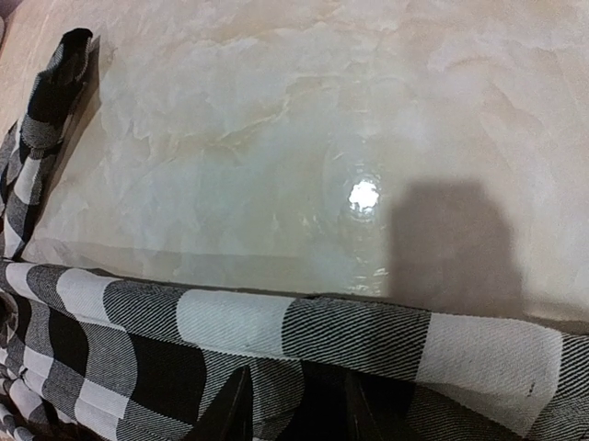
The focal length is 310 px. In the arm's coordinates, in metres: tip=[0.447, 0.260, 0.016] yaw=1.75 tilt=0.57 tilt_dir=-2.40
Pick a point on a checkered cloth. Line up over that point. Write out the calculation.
Checkered cloth: at (111, 357)
Going straight down, the gripper lands at: (300, 380)
Gap right in the picture ≈ -0.095 m
Gap up in the picture ≈ -0.011 m, ignoring height (the point only appears above the landing spot because of the viewpoint)
Picture right, in the arm's axes = (cos(yaw), sin(yaw)) = (cos(1.75), sin(1.75)) = (-0.178, 0.984)
Picture up, in the arm's axes = (-sin(yaw), cos(yaw)) = (-0.984, -0.178)
Move = gap right * picture right + gap up * picture up = -0.095 * (-0.178, 0.984) + (-0.011) * (-0.984, -0.178) = (0.028, -0.092) m
Goal = tip + move = (0.447, 0.260) + (0.028, -0.092) = (0.475, 0.168) m
Length of the move = sqrt(0.028^2 + (-0.092)^2) = 0.096 m
Lined up already (within 0.02 m)? 0.096 >= 0.02, so no
